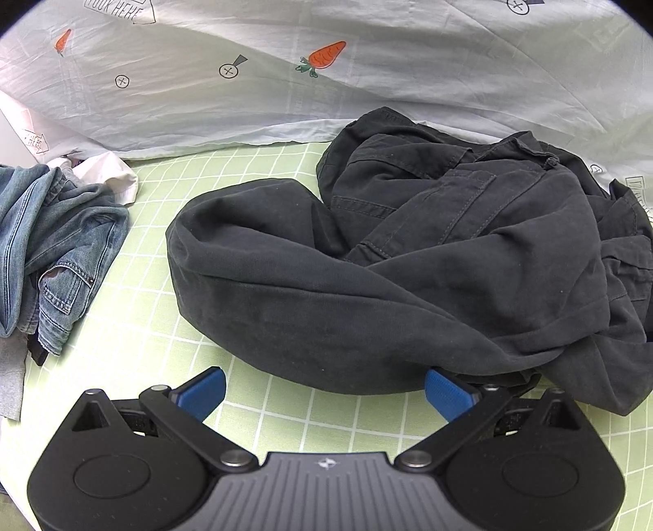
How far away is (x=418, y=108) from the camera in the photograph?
35.4cm

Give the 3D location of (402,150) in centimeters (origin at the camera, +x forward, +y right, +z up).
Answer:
(25.2, 7.0, 13.5)

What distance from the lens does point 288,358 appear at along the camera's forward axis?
0.490 ft

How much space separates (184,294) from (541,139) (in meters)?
0.495

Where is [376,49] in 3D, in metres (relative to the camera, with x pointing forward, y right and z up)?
(0.286, 0.064, 0.312)

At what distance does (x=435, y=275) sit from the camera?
16.3cm

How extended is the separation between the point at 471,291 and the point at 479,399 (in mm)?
85

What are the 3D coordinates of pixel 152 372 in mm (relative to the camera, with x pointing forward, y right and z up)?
(262, -173, -75)

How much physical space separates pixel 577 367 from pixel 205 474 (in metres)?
0.215

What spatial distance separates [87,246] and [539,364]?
0.486 meters

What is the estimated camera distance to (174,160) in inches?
16.91

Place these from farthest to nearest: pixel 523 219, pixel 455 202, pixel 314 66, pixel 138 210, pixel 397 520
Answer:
pixel 138 210
pixel 314 66
pixel 455 202
pixel 523 219
pixel 397 520

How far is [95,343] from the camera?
0.283 metres

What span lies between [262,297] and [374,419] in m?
0.147

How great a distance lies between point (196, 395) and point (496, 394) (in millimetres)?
108

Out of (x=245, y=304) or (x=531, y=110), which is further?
(x=531, y=110)

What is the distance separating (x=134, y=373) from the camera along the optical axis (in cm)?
26.2

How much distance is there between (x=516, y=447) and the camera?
0.056 m

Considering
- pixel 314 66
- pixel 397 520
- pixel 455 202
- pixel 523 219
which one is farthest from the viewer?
pixel 314 66

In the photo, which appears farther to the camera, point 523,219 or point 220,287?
point 523,219

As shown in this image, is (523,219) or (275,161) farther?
(275,161)

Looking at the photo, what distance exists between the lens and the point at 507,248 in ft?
0.514

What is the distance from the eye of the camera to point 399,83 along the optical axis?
0.326 metres
